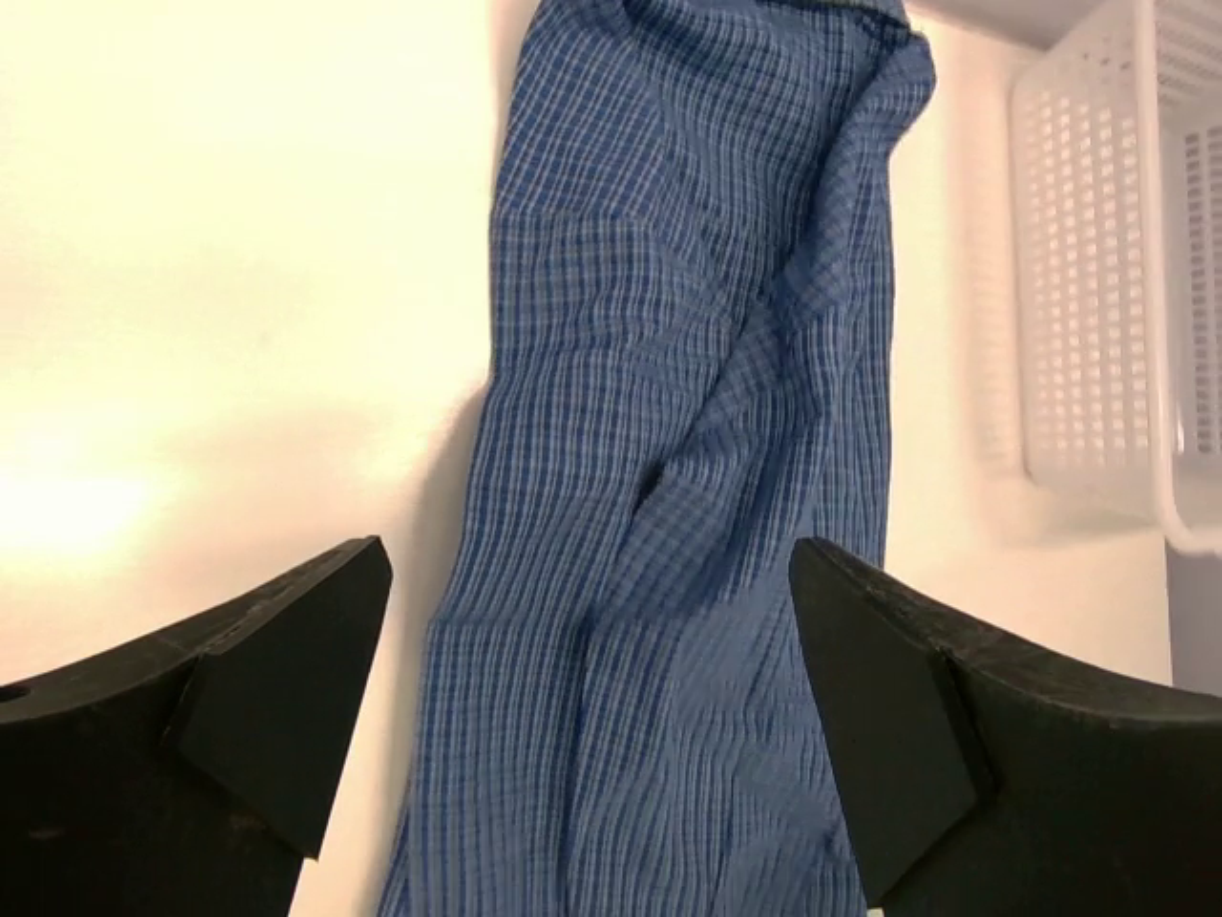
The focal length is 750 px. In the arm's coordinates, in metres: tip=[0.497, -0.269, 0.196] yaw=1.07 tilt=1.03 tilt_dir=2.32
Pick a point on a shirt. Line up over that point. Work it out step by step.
Shirt: pixel (688, 478)
Where the gripper would land: (398, 533)
Offset right in the picture: about 0.113 m
Offset up in the picture: about 0.022 m
Picture right, in the arm's axes = (cos(yaw), sin(yaw)) = (cos(1.07), sin(1.07)) = (0.480, 0.877)
Picture up, in the arm's axes = (-sin(yaw), cos(yaw)) = (-0.877, 0.480)
Move = offset right * picture right + offset up * picture up = 0.113 * (0.480, 0.877) + 0.022 * (-0.877, 0.480) = (0.035, 0.110) m
New position = tip + move = (0.497, -0.269) + (0.035, 0.110) = (0.532, -0.159) m
Distance to move = sqrt(0.035^2 + 0.110^2) = 0.115 m
Lined up before the move (within 0.02 m)? 0.115 >= 0.02, so no
